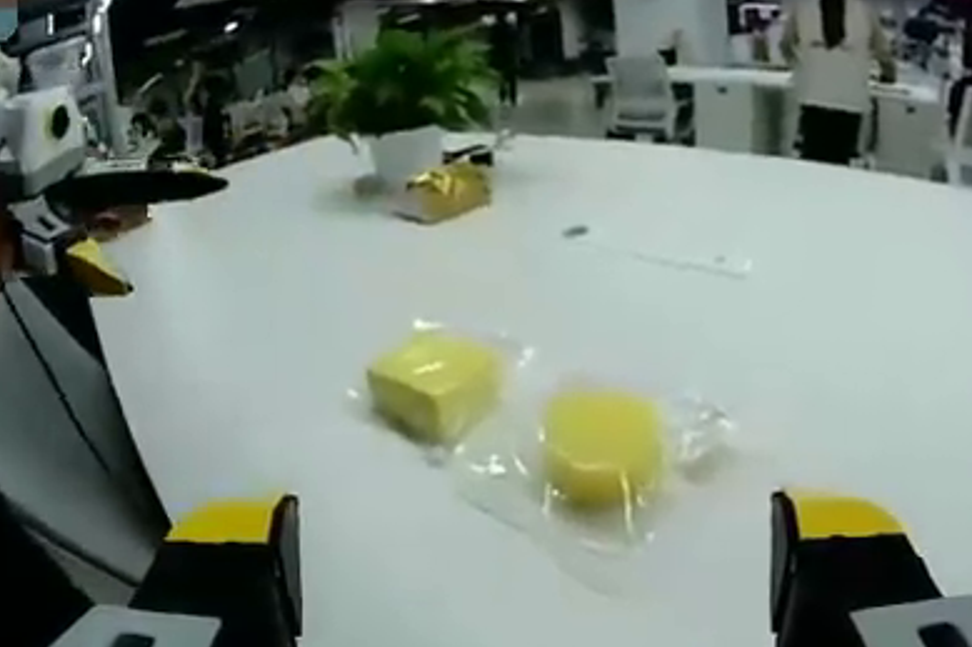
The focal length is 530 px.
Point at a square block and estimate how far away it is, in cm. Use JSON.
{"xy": [436, 383], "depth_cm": 38.4}
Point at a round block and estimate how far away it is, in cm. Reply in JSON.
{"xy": [603, 440], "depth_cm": 31.2}
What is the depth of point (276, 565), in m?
0.08
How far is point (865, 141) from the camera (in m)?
2.57
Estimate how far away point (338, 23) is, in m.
5.22
